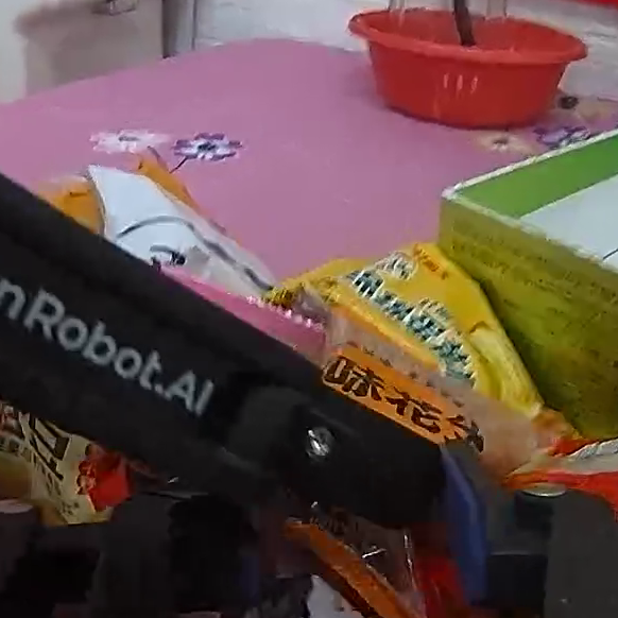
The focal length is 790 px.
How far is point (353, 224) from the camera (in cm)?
41.2
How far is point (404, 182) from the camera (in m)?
0.47
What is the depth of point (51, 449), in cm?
18.6
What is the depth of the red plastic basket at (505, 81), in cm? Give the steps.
True span ≈ 14.1 cm
Opposite edges: (371, 60), (560, 80)
Span in the image = √((560 - 371)² + (80 - 60)²) = 190 px
Distance = focal length · true span / span in the image = 790 · 14.1 / 190 = 58.6 cm
